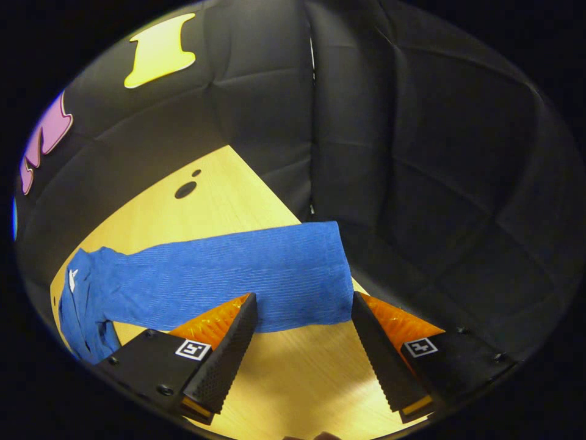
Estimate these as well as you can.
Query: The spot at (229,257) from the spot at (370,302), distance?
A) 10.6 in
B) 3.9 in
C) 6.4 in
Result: C)
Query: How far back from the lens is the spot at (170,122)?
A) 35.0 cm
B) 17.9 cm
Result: A)
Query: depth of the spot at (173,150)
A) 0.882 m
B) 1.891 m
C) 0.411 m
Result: C)
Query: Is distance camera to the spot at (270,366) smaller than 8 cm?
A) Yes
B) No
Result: B)
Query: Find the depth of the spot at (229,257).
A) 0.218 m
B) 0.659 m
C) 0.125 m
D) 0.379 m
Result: A)
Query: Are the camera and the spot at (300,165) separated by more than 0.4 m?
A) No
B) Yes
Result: B)
